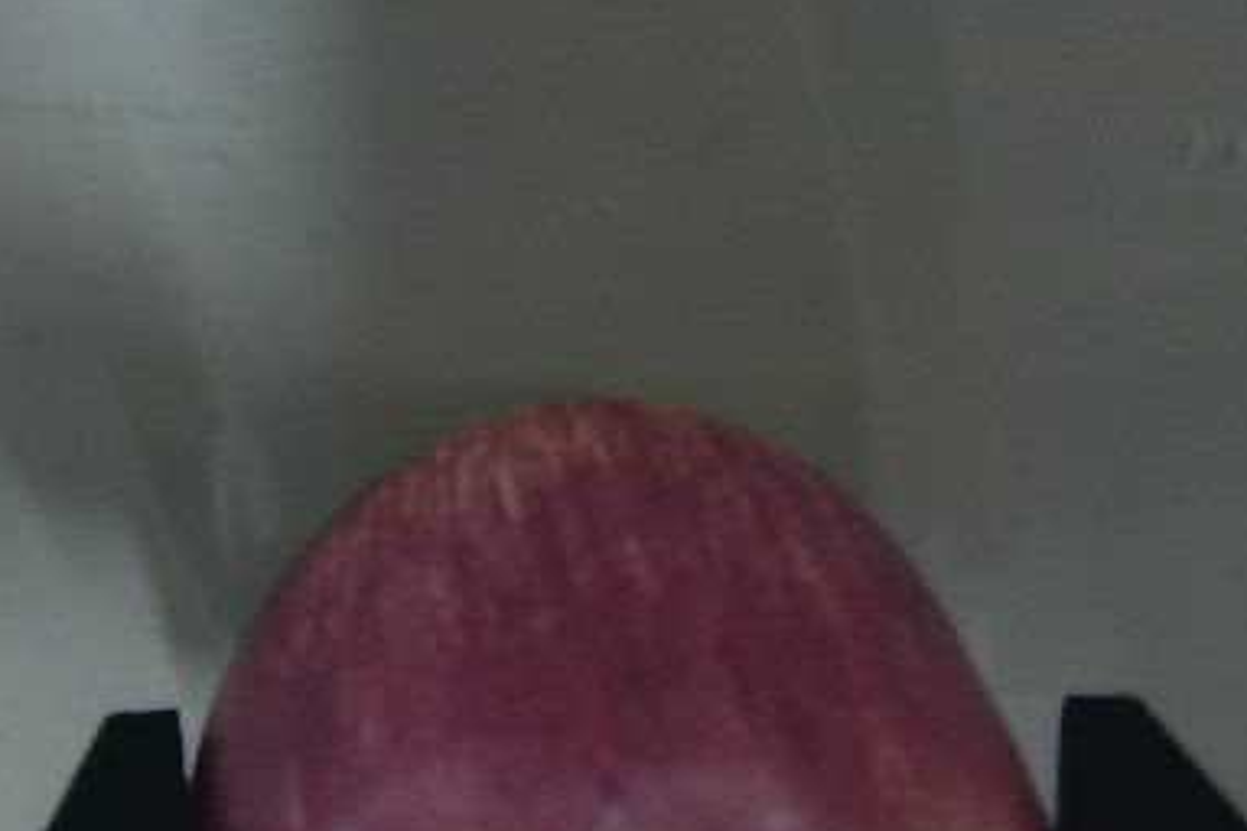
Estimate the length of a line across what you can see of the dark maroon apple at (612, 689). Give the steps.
True size ≈ 7.2 cm
Edges: (223, 689), (981, 689)
Apparent size = 981 - 223 = 758 px
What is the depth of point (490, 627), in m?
0.131
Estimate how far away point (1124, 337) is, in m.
0.161
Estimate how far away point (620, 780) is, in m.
0.120
